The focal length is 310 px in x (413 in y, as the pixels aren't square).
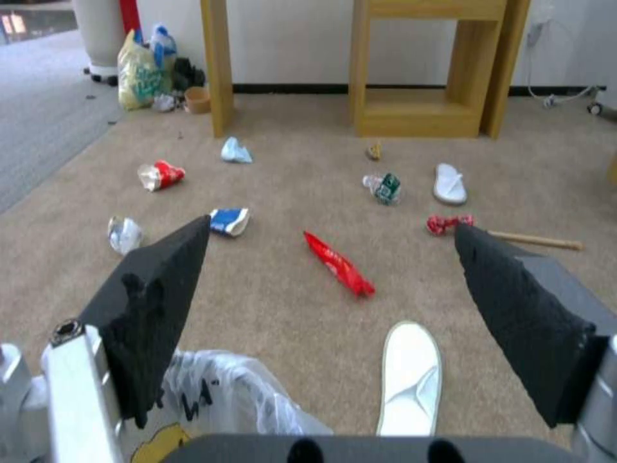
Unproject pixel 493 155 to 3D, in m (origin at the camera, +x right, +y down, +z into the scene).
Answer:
(0.796, -0.254, 1.337)

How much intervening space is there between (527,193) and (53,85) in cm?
285.8

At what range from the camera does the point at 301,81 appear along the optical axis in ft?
6.564

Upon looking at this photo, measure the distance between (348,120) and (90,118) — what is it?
1380 mm

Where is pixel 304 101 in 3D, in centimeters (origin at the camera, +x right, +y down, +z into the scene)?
(-2.0, -60.2, 189.5)

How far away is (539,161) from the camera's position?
4.248 feet

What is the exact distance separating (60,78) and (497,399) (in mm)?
2983

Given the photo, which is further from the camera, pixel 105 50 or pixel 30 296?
pixel 105 50

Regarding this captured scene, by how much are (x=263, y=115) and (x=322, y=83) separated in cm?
51.9

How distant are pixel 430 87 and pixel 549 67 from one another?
747mm

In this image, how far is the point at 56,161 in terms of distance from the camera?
1279 mm

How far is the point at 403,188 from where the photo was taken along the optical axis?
1122mm

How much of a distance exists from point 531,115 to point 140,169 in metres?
1.965

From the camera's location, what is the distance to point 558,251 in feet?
2.850

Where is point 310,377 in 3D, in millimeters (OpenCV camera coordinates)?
(5, 205, 596)

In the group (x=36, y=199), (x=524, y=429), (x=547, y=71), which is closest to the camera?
(x=524, y=429)

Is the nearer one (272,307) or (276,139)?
(272,307)

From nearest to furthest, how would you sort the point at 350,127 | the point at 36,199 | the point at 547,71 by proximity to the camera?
the point at 36,199, the point at 350,127, the point at 547,71

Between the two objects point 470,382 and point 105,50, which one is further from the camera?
point 105,50

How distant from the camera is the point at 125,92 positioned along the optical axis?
68.41 inches

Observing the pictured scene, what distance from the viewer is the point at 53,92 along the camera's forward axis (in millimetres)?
2033

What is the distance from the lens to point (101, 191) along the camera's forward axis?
109.7 centimetres

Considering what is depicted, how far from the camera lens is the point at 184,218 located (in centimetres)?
98.0
